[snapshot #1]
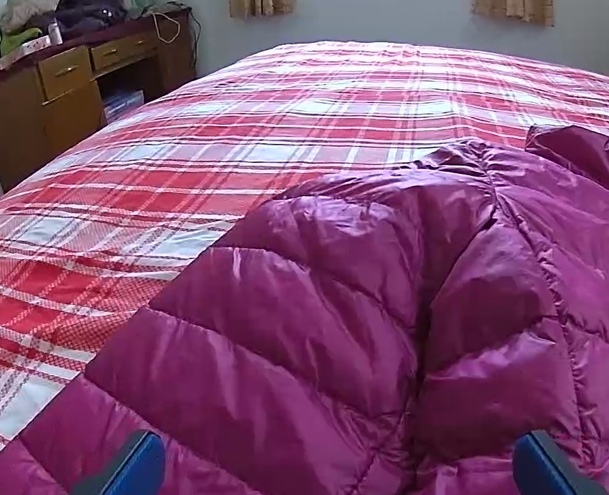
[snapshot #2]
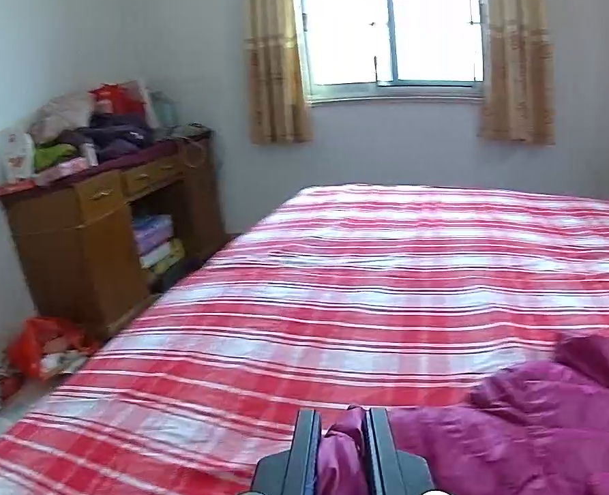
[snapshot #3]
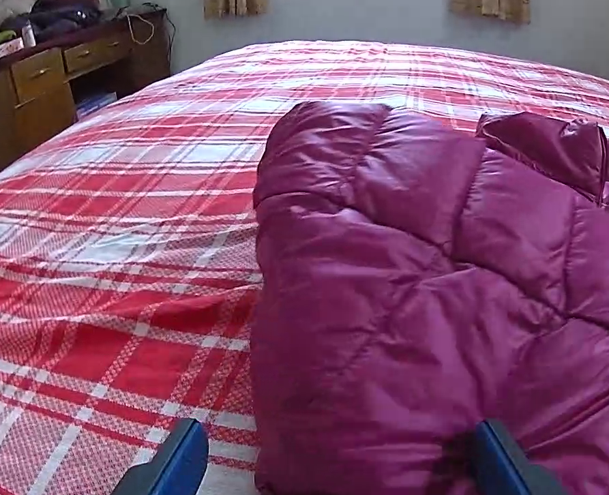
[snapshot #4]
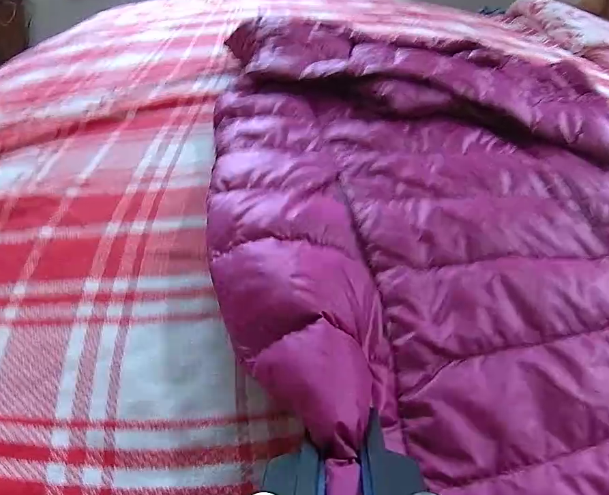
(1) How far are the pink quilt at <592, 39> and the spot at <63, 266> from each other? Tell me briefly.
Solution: About 128 centimetres, straight-line.
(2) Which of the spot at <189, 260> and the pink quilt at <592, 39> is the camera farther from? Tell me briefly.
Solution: It would be the pink quilt at <592, 39>.
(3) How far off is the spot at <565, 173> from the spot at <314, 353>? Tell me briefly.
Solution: Estimated: 23 centimetres.
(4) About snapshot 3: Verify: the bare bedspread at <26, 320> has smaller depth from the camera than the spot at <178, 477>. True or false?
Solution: false
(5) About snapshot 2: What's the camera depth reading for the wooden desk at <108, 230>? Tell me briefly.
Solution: 163 centimetres.
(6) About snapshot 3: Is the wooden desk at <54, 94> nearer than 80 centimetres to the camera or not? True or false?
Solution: false
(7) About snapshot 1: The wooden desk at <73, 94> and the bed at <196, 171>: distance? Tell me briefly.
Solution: Around 144 centimetres, point to point.
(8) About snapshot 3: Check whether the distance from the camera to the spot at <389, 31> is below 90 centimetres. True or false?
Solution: false
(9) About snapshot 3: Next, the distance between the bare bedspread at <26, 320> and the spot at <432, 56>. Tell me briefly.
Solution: About 99 centimetres, straight-line.
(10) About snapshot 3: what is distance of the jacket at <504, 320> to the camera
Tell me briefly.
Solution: Roughly 11 centimetres from the viewpoint.
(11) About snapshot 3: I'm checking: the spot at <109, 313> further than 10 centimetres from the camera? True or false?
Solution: true
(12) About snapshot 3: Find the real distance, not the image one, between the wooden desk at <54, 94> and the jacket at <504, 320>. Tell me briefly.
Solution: Around 183 centimetres.
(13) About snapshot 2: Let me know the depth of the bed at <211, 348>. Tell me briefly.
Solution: Around 56 centimetres.
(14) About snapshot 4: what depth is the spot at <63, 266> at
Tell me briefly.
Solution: About 18 centimetres from the camera.
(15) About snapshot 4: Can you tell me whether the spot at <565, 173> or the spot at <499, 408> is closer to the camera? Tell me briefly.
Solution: The closer one is the spot at <499, 408>.
